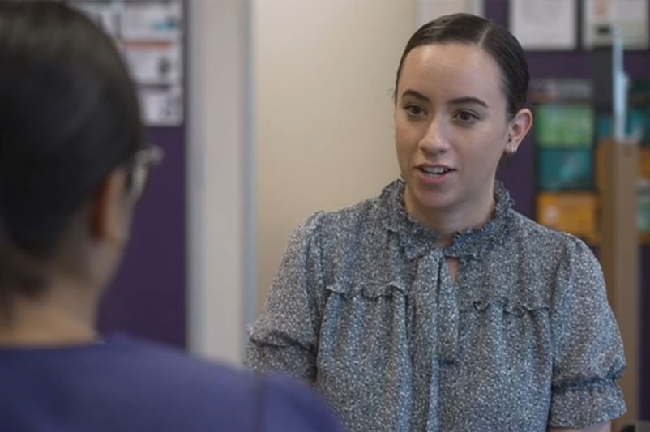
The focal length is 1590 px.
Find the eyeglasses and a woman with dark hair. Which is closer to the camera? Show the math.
Eyeglasses: pixel (143, 168), depth ≈ 144.0 cm
Woman with dark hair: pixel (447, 270), depth ≈ 212.2 cm
Comparison: 144.0 < 212.2
Answer: eyeglasses
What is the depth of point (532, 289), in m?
2.105
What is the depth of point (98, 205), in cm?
141.0
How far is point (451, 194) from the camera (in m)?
2.095
